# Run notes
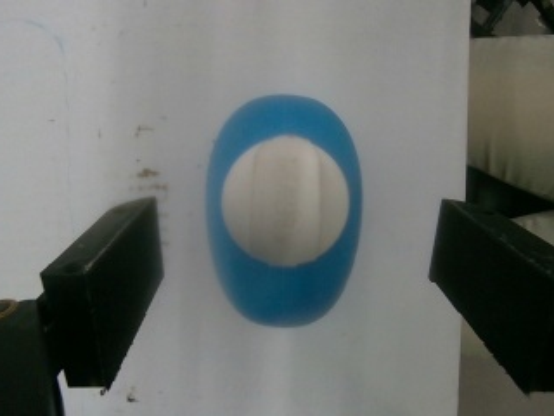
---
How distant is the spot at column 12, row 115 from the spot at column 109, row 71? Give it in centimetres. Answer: 8.3
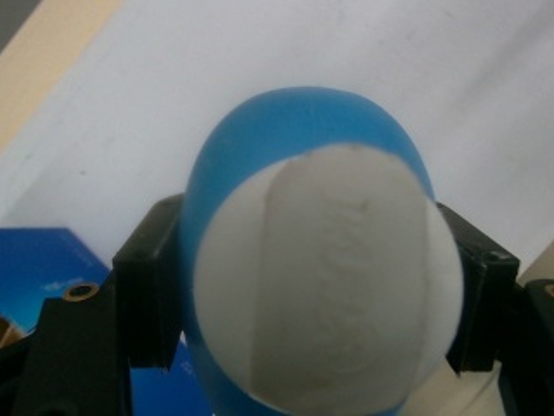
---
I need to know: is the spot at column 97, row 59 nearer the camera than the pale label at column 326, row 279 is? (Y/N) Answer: N
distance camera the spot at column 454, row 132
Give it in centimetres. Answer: 38.0
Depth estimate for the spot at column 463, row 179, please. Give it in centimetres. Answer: 37.9
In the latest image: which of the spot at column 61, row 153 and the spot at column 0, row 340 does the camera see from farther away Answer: spot at column 61, row 153
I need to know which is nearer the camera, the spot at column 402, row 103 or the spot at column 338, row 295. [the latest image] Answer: spot at column 338, row 295
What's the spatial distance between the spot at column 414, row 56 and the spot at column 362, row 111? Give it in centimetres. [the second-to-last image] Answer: 5.4
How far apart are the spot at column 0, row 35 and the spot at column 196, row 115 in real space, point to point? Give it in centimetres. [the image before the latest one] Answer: 16.1
